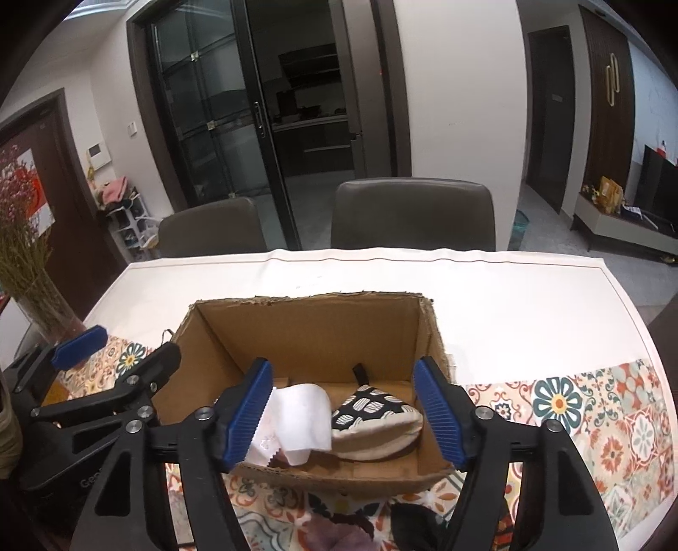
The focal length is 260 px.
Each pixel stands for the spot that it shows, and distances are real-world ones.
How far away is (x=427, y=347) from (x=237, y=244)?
1.855ft

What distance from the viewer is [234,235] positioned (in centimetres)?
61.5

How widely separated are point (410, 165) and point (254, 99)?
896 mm

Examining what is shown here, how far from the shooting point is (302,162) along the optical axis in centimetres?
309.4

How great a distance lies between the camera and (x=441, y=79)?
2.624 ft

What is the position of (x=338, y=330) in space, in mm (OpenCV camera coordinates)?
(-4, 37, 248)

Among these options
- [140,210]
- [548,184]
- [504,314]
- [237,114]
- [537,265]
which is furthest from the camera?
[548,184]

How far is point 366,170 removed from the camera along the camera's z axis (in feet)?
4.641

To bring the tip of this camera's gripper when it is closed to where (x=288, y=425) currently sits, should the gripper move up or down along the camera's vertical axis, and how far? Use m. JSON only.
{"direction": "down", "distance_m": 0.081}

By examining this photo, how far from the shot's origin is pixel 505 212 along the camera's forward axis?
118.2 centimetres

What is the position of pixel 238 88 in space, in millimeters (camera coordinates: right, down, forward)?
(-572, -1115, 1026)

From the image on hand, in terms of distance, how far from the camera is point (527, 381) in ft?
0.893

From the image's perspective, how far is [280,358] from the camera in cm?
29.1

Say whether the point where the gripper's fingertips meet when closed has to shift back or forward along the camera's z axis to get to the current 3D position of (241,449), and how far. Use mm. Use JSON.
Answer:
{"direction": "back", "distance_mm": 54}

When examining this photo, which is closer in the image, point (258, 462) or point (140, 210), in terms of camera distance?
point (258, 462)

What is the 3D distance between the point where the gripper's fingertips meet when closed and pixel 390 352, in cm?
14.8

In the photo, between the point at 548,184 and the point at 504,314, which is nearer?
the point at 504,314

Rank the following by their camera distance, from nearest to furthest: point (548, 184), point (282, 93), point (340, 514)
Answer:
1. point (340, 514)
2. point (548, 184)
3. point (282, 93)

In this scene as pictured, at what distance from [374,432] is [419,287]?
28.4 cm

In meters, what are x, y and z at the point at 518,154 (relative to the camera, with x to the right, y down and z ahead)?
(0.868, -0.680, 0.944)

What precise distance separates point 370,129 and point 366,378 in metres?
1.371

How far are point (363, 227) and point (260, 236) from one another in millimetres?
250

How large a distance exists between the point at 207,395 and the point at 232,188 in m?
1.582

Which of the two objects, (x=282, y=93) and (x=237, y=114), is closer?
(x=237, y=114)

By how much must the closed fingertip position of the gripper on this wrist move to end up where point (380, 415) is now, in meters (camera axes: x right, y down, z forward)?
(0.032, 0.073, 0.084)

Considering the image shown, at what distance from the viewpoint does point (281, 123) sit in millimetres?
2868

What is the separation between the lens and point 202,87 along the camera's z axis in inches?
39.64
